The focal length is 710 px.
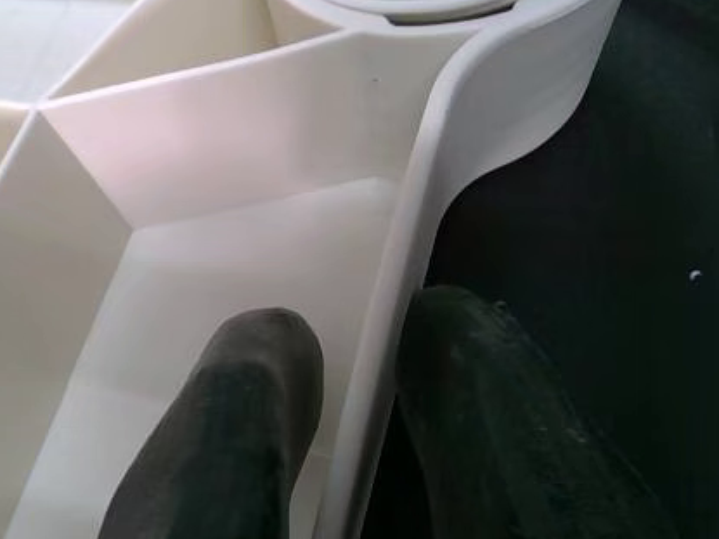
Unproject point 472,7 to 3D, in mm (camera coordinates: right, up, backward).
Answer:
(16, 37, -102)

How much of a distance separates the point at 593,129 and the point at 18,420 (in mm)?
119

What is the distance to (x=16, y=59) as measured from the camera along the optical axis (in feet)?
0.563

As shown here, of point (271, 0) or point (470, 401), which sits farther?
point (271, 0)

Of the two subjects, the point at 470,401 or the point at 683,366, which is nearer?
the point at 470,401

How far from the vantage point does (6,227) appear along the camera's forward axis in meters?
0.110

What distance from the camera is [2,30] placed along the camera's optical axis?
0.177 m

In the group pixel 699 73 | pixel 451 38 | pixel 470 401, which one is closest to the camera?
pixel 470 401

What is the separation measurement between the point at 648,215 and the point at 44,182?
0.346ft

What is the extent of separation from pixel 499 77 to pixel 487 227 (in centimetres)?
3.2

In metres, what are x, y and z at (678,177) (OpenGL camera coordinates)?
(0.056, 0.016, -0.131)

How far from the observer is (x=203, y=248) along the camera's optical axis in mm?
140

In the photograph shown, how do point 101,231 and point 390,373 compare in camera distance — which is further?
point 101,231

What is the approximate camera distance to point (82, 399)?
0.129 m

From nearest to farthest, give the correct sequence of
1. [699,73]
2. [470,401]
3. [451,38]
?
[470,401] → [451,38] → [699,73]

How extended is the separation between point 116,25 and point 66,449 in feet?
0.252

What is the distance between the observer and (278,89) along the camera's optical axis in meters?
0.111

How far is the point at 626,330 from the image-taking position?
0.120m

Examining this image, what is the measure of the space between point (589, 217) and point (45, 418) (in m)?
0.106

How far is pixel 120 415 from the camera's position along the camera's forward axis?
0.413 feet

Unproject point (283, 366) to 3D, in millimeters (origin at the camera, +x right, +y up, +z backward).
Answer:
(-9, -11, -80)

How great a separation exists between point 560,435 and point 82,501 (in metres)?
0.090

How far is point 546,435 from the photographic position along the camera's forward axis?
0.065 metres
